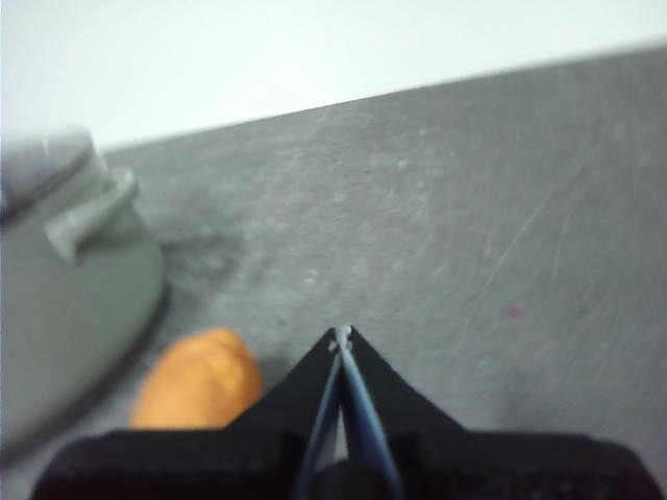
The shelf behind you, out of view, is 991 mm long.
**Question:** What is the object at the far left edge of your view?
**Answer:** A grey-green pot

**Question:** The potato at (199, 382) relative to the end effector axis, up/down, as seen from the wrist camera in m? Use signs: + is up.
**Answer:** -0.069

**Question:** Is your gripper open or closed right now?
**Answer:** Closed

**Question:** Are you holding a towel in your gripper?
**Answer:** No

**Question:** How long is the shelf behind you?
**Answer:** 991 mm

